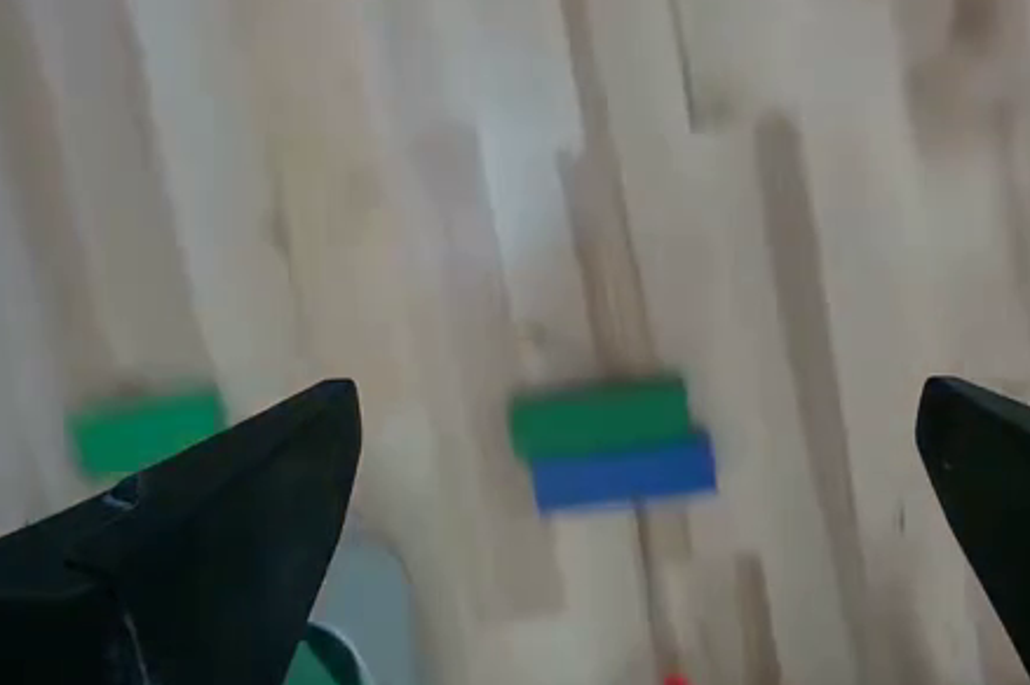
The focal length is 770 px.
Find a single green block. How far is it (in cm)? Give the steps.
Position in the image: (146, 435)
Edges: (75, 455), (217, 398)
Span in pixels = √((217 − 75)² + (455 − 398)²) = 153 px
True span ≈ 6.4 cm
Distance = focal length × true span ÷ span in pixels = 770 × 6.4 ÷ 153 = 32.2 cm
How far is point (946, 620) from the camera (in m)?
0.332
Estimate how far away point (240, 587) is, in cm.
7.6
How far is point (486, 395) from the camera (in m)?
0.329
